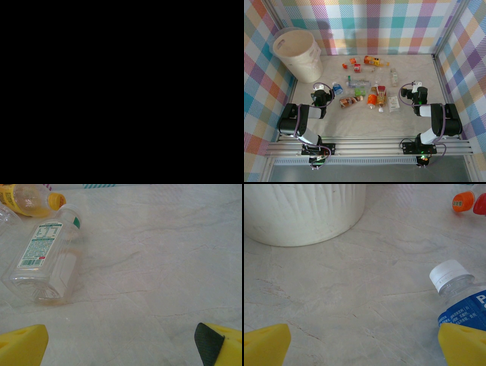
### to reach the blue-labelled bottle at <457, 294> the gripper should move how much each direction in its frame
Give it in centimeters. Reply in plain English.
Estimate: 7.7 cm to the right, 0.6 cm up and 3.4 cm forward.

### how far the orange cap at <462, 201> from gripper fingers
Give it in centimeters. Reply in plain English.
I'd put it at 27.3 cm.

